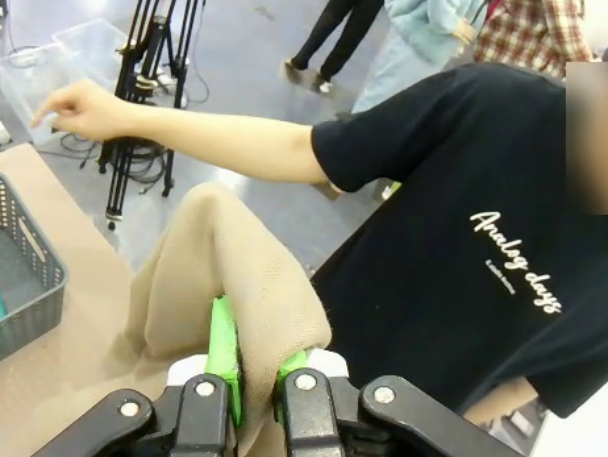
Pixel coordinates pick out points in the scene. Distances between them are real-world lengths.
Prompt: How far does the spot at pixel (536, 46) sit from the spot at pixel (561, 58)? Tell me briefly.
Response: 0.15 m or so.

Prompt: How far does the spot at pixel (17, 175) sit from the spot at pixel (38, 107)? Tell me briefly.
Response: 1.44 m or so.

Prompt: How far does the spot at pixel (573, 46) sit from the spot at pixel (523, 109)? Tell me briefly.
Response: 1.43 m or so.

